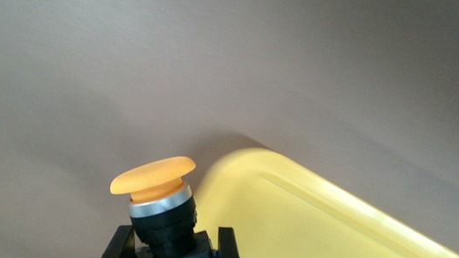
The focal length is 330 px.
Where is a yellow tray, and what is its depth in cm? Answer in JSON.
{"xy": [297, 224], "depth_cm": 25.2}
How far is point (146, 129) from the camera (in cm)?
24.6
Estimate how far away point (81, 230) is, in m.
0.254
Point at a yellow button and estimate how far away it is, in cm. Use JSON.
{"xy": [150, 182], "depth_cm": 13.9}
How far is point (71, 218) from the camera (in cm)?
25.3
